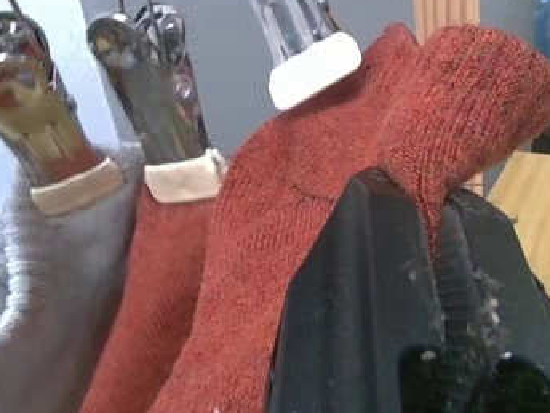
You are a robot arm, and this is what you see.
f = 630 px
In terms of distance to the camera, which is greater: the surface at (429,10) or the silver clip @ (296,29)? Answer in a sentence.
Of the surface at (429,10) and the silver clip @ (296,29), the more distant from the viewpoint is the surface at (429,10).
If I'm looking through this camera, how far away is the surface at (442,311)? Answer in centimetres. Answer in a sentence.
The surface at (442,311) sits 6.5 centimetres from the camera.
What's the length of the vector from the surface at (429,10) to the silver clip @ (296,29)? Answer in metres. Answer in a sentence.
From the surface at (429,10) to the silver clip @ (296,29) it is 0.325 metres.
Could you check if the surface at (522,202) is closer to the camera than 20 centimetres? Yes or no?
No
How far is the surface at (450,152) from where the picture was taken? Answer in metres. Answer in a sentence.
The z-distance from the camera to the surface at (450,152) is 0.084 metres.
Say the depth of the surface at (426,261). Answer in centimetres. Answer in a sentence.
From where the picture was taken, the surface at (426,261) is about 6.9 centimetres away.
